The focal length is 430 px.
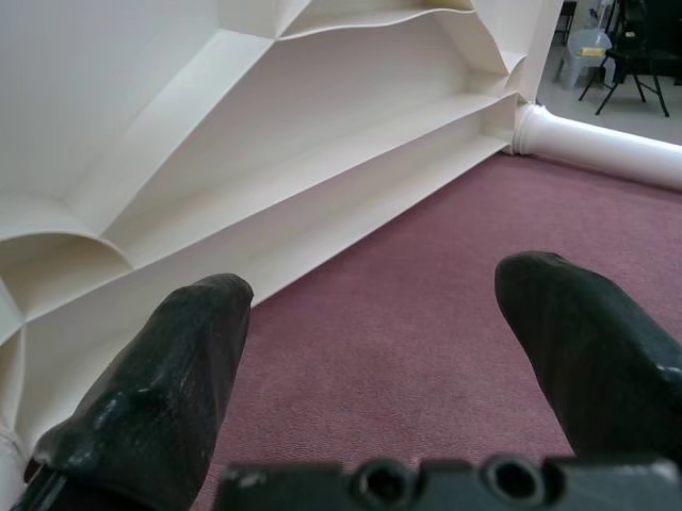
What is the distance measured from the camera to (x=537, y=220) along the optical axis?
1.302ft

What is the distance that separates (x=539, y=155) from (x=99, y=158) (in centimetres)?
50.0

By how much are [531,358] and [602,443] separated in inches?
0.94

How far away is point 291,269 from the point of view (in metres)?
0.30

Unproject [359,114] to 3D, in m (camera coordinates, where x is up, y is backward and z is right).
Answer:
(0.108, -0.347, 0.013)

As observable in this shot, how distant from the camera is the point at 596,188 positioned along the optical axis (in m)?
0.46

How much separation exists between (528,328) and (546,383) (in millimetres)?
12

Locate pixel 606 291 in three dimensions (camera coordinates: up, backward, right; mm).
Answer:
(-7, -75, 46)

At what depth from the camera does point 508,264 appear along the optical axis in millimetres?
100

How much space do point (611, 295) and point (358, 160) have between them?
0.843 ft

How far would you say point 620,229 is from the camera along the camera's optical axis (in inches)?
15.15

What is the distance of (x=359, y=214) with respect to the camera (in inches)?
14.38

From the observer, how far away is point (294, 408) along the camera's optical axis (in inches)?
8.82

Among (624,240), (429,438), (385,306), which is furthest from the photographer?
(624,240)

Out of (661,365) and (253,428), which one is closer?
(661,365)

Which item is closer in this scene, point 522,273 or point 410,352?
point 522,273

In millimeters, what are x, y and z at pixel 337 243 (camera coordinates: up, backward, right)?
(4, -336, -5)

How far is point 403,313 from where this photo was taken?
0.29 meters

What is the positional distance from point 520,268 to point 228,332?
0.06m

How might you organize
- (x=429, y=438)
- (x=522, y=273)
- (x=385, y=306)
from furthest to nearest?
1. (x=385, y=306)
2. (x=429, y=438)
3. (x=522, y=273)

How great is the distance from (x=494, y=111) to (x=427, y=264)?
0.851ft

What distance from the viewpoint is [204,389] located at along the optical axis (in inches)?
2.77

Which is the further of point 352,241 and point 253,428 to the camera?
point 352,241
